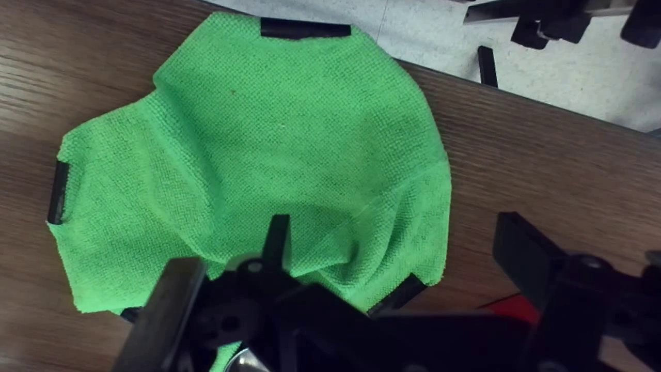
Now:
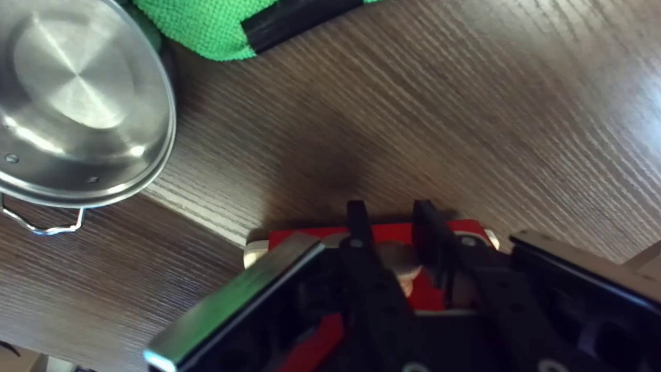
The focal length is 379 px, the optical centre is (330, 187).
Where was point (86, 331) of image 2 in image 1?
out of view
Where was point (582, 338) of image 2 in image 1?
on the gripper
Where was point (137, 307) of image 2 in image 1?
out of view
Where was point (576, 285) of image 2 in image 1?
on the gripper
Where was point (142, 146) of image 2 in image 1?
out of view
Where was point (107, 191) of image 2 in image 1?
out of view
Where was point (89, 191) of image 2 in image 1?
out of view
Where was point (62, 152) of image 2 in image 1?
out of view
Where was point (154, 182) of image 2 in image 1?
out of view
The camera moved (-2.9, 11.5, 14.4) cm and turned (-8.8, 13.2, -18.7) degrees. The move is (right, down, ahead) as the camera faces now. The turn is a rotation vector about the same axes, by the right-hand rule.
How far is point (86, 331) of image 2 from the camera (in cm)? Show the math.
In image 1: out of view, so can't triangulate
Depth by eye ≈ 26.1 cm
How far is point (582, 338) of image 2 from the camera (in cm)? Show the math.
In image 1: it moves with the camera, so can't triangulate
Depth by eye ≈ 10.1 cm
